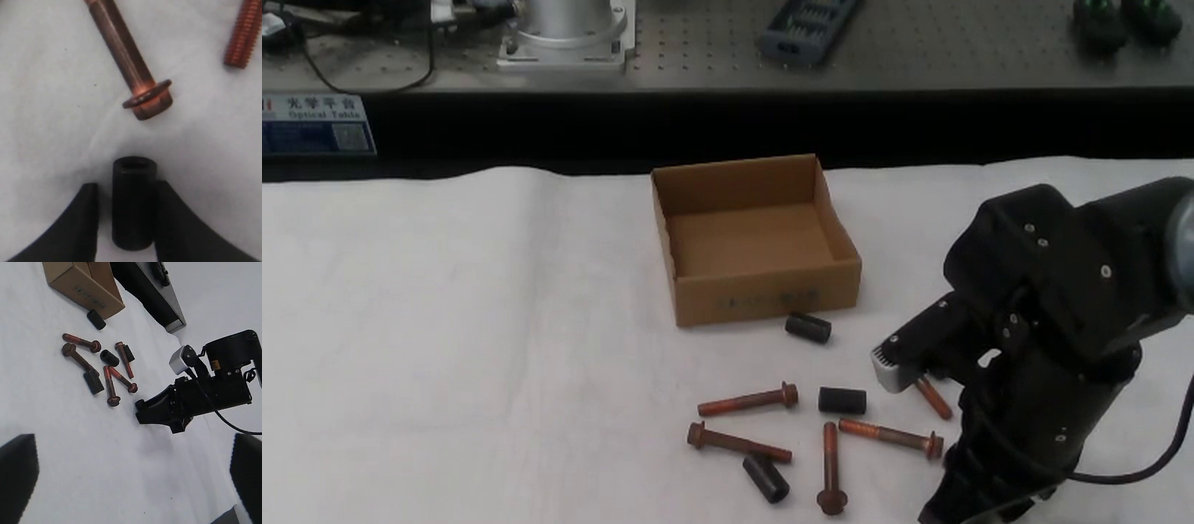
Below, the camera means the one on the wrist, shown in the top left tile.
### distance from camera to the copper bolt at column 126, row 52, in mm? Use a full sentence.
From the viewpoint of this photo, the copper bolt at column 126, row 52 is 93 mm away.

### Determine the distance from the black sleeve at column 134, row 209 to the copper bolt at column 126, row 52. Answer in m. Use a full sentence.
Measured point to point, the black sleeve at column 134, row 209 and the copper bolt at column 126, row 52 are 0.058 m apart.

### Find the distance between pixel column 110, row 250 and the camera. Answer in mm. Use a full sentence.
The camera sees pixel column 110, row 250 at a depth of 125 mm.

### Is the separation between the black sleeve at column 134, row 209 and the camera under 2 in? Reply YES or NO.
NO

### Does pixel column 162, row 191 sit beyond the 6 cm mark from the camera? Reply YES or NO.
YES

